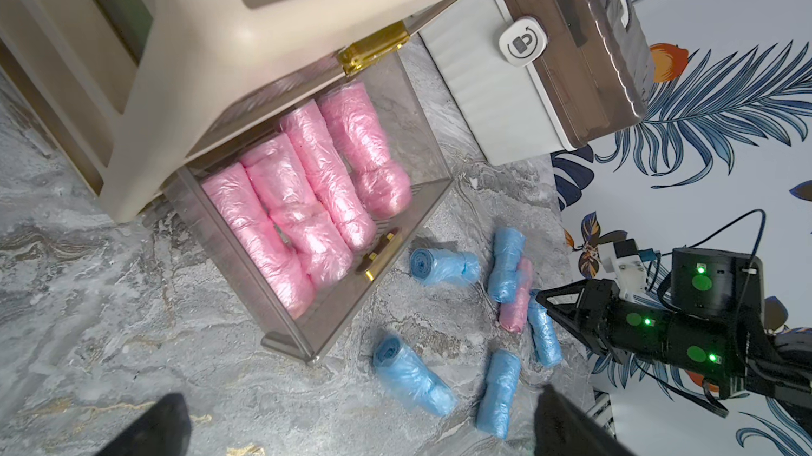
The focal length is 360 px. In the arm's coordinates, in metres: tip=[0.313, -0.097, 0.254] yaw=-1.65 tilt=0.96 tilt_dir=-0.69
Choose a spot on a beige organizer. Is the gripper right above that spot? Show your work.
Beige organizer: at (162, 21)
Going straight down, the gripper lands at: (166, 349)
Error right in the picture: about -0.058 m
Error up in the picture: about 0.086 m
Picture right, in the arm's axes = (cos(yaw), sin(yaw)) = (cos(-1.65), sin(-1.65)) = (-0.079, -0.997)
Picture up, in the arm's axes = (-sin(yaw), cos(yaw)) = (0.997, -0.079)
Move = error right * picture right + error up * picture up = -0.058 * (-0.079, -0.997) + 0.086 * (0.997, -0.079) = (0.090, 0.051) m
Goal = tip + move = (0.313, -0.097) + (0.090, 0.051) = (0.403, -0.046) m
Distance to move = sqrt(0.090^2 + 0.051^2) = 0.103 m
Lined up (within 0.02 m)? 0.103 >= 0.02, so no
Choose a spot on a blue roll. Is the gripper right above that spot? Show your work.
Blue roll: at (414, 384)
Going straight down, the gripper lands at: (166, 349)
Error right in the picture: about 0.233 m
Error up in the picture: about -0.044 m
Picture right, in the arm's axes = (cos(yaw), sin(yaw)) = (cos(-1.65), sin(-1.65)) = (-0.079, -0.997)
Picture up, in the arm's axes = (-sin(yaw), cos(yaw)) = (0.997, -0.079)
Move = error right * picture right + error up * picture up = 0.233 * (-0.079, -0.997) + (-0.044) * (0.997, -0.079) = (-0.062, -0.229) m
Goal = tip + move = (0.313, -0.097) + (-0.062, -0.229) = (0.251, -0.326) m
Distance to move = sqrt((-0.062)^2 + (-0.229)^2) = 0.237 m
Lined up (within 0.02 m)? 0.237 >= 0.02, so no
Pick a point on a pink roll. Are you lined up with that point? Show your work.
Pink roll: at (230, 191)
Going straight down, the gripper lands at: (166, 349)
Error right in the picture: about 0.001 m
Error up in the picture: about 0.090 m
Picture right, in the arm's axes = (cos(yaw), sin(yaw)) = (cos(-1.65), sin(-1.65)) = (-0.079, -0.997)
Picture up, in the arm's axes = (-sin(yaw), cos(yaw)) = (0.997, -0.079)
Move = error right * picture right + error up * picture up = 0.001 * (-0.079, -0.997) + 0.090 * (0.997, -0.079) = (0.090, -0.008) m
Goal = tip + move = (0.313, -0.097) + (0.090, -0.008) = (0.403, -0.105) m
Distance to move = sqrt(0.090^2 + (-0.008)^2) = 0.090 m
Lined up (within 0.02 m)? 0.090 >= 0.02, so no
